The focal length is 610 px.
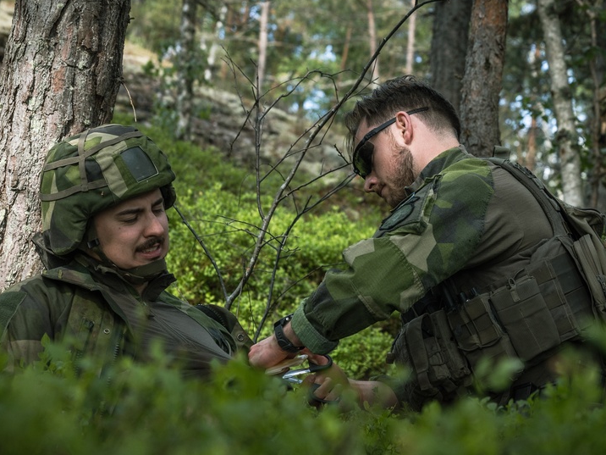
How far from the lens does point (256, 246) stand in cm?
383

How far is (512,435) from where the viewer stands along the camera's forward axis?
1.36 m

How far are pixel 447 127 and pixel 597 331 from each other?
7.61ft

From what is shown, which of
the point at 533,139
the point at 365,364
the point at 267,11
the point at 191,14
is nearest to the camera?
the point at 365,364

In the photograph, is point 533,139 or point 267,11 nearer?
point 533,139

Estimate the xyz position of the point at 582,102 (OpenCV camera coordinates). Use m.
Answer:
(7.55, -3.38, 16.62)

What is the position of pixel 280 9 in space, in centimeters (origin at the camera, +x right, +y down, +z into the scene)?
(-97, -933, 2636)

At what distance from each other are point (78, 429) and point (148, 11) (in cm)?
2886

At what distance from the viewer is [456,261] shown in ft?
9.06

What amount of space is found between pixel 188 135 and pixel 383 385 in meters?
9.78

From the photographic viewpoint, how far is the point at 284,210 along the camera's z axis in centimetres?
822

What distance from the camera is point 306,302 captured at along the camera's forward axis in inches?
112

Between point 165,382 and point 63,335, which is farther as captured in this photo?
point 63,335

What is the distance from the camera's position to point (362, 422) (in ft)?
5.84

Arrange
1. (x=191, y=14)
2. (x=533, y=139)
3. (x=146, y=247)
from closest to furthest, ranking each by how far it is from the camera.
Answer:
(x=146, y=247) → (x=191, y=14) → (x=533, y=139)

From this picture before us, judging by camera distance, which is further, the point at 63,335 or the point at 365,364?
the point at 365,364

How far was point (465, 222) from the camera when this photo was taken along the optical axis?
2.79 m

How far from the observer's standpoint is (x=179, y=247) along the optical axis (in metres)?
6.24

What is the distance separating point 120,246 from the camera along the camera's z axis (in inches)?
115

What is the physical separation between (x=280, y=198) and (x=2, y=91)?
1.66 meters

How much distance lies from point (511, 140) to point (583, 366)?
2485cm

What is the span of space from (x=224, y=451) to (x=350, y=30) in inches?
1048

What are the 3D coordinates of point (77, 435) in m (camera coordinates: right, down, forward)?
(-0.39, 0.35, 1.04)
